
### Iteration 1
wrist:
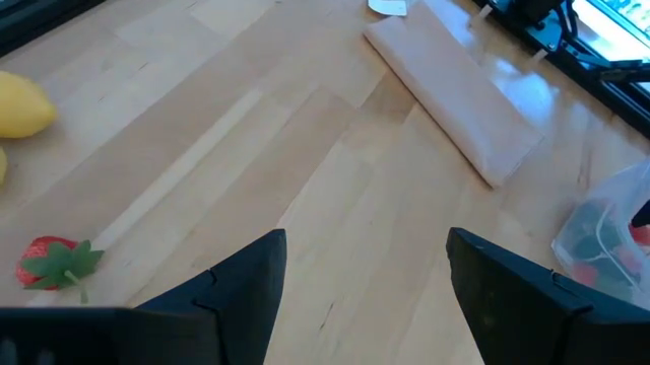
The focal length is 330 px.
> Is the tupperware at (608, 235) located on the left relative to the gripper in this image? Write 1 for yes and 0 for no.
0
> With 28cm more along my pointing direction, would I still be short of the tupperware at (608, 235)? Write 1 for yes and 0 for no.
0

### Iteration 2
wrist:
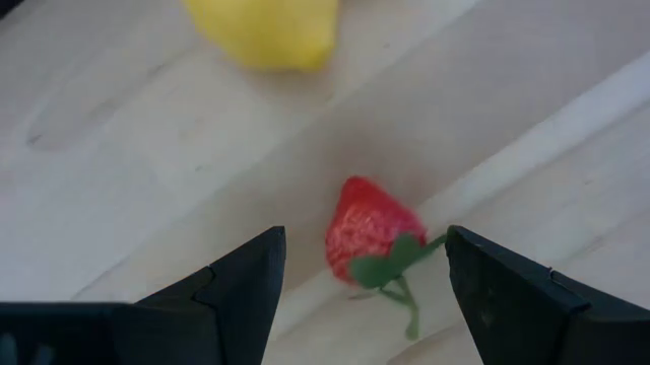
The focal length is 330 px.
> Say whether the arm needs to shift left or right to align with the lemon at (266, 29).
left
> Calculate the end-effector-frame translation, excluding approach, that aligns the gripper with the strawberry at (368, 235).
right: 0.2cm / up: 0.9cm

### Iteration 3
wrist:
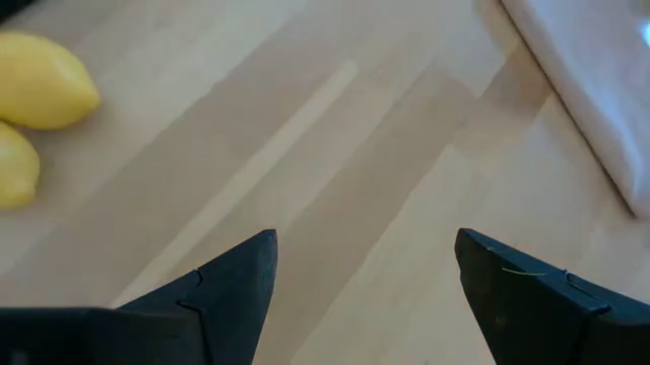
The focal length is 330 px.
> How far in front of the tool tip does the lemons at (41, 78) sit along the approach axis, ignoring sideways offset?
approximately 5.6cm
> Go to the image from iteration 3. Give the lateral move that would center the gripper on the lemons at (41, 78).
left: 13.9cm
